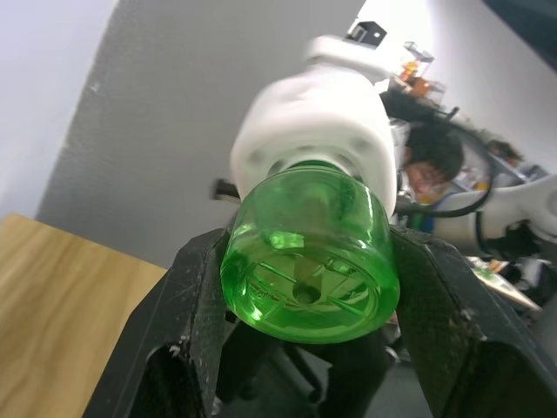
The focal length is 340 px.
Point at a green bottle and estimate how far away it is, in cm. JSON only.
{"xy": [308, 273], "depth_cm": 8.3}
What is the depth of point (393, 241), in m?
0.087
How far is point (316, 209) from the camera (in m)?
0.083
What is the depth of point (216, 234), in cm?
8.8
